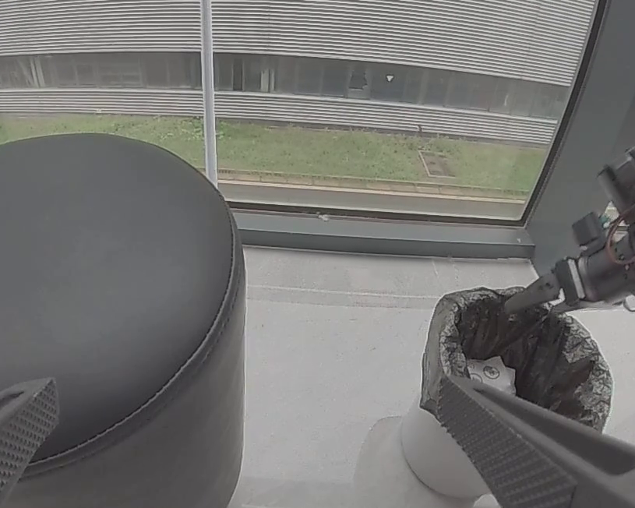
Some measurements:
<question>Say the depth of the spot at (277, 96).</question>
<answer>About 71.3cm.</answer>
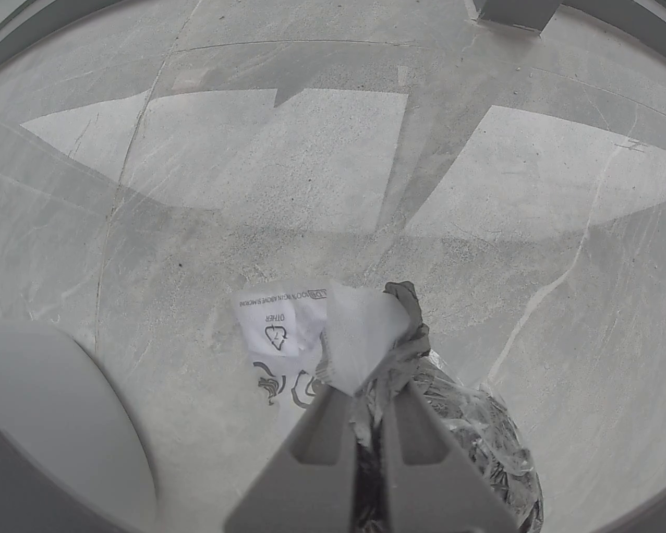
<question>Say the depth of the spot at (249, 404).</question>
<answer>About 19.2cm.</answer>
